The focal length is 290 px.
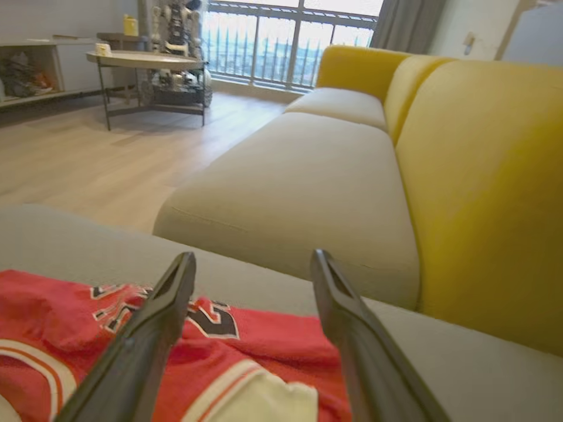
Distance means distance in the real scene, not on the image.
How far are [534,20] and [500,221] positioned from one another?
108.4 cm

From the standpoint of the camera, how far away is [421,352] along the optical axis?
1.125 ft

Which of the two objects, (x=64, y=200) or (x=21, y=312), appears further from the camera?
(x=64, y=200)

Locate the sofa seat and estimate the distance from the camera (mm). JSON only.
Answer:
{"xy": [307, 176], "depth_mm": 760}

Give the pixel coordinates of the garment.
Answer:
[6, 310]

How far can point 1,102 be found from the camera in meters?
1.511

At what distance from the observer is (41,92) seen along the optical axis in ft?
5.706

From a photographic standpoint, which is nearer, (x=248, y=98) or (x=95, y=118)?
(x=95, y=118)

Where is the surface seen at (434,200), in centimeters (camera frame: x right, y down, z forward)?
(31.4, -2.2, 63.8)

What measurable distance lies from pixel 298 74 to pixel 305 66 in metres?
0.098

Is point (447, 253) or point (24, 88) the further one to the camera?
point (24, 88)

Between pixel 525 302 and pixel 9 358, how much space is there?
0.569 metres

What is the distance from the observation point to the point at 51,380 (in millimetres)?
214

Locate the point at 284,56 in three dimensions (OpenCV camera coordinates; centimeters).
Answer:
(2.7, -156.9, 295.0)

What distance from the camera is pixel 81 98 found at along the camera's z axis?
7.575ft

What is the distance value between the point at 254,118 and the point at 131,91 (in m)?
1.178

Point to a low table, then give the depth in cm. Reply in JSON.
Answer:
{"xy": [147, 58], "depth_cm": 168.7}

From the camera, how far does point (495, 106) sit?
544 millimetres

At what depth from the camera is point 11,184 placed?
1.090 meters

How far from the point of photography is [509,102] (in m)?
0.513
